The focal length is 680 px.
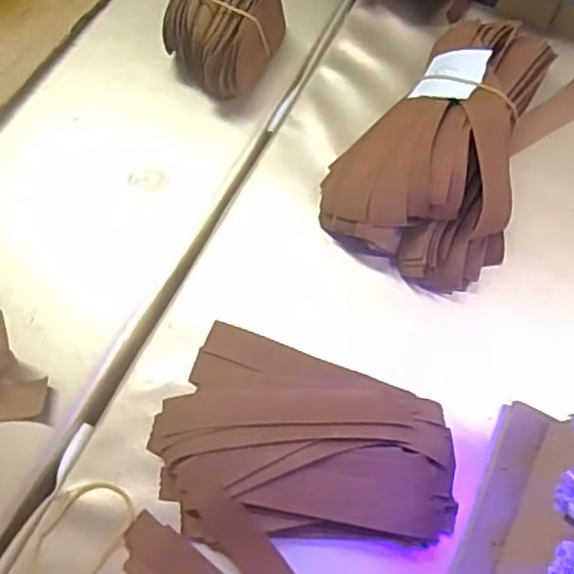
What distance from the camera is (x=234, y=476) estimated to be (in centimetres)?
31.3

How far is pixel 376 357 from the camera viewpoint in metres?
0.357

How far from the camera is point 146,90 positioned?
0.422m

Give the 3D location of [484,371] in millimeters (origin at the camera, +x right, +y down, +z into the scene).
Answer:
(104, 44, 353)

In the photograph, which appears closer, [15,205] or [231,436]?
[231,436]

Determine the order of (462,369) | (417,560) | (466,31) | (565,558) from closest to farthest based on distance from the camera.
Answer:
(565,558), (417,560), (462,369), (466,31)

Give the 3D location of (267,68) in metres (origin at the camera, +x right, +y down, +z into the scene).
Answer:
(-0.013, -0.141, 0.433)

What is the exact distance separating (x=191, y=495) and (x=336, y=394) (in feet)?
0.271

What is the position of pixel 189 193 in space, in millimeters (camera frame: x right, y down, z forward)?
(-57, -55, 400)

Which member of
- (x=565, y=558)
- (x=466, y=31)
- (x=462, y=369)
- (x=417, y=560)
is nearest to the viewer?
(x=565, y=558)

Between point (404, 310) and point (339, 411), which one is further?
point (404, 310)

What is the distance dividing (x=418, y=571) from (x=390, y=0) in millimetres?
345

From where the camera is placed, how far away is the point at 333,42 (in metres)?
0.429

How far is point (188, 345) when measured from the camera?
358mm

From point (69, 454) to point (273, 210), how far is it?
0.549 feet

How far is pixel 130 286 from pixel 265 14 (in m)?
0.179

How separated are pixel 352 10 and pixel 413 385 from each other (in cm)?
25.0

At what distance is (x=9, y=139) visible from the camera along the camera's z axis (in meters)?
0.404

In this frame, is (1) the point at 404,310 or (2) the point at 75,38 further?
(2) the point at 75,38

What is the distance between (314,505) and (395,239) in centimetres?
14.7

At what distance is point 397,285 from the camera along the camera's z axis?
371 millimetres

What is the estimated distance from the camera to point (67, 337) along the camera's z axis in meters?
0.364

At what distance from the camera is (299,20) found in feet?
1.469
